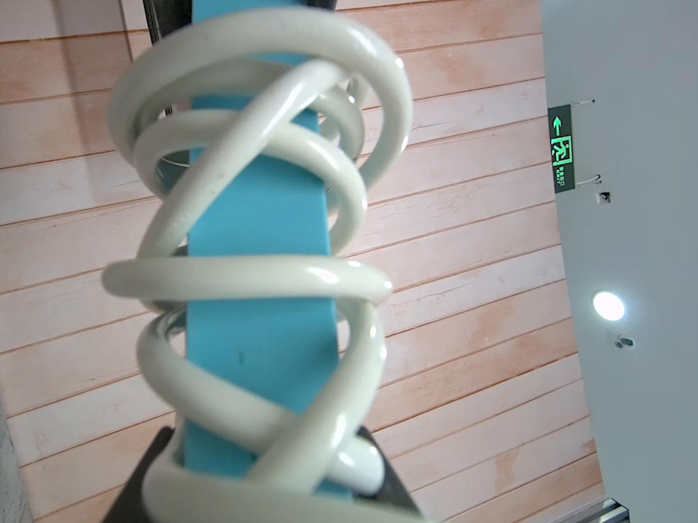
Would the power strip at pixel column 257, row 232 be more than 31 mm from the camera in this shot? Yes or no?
Yes.
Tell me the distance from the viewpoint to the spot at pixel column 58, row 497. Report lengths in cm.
The distance from the camera to the spot at pixel column 58, row 497 is 43.6 cm.
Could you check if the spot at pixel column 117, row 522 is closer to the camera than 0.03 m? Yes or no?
No.
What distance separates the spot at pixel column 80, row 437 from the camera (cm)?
From the lens, the spot at pixel column 80, row 437 is about 44.5 cm away.
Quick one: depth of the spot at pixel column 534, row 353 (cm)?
Looking through the camera, the spot at pixel column 534, row 353 is about 79.5 cm away.
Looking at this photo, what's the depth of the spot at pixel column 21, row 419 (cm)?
The depth of the spot at pixel column 21, row 419 is 40.9 cm.
